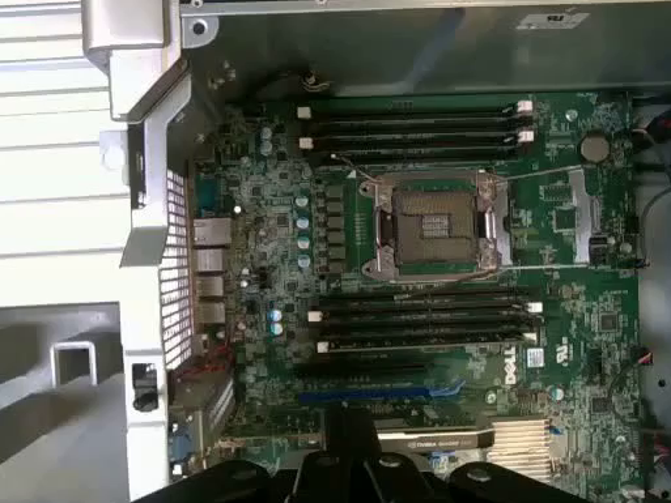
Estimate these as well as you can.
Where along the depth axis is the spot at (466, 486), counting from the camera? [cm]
9.9 cm
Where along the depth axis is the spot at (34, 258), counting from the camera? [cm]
36.3 cm
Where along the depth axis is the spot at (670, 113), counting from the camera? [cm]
37.0 cm
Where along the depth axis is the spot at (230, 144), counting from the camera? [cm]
35.7 cm
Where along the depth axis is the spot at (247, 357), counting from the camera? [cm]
35.6 cm
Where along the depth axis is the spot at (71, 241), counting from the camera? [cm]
36.5 cm
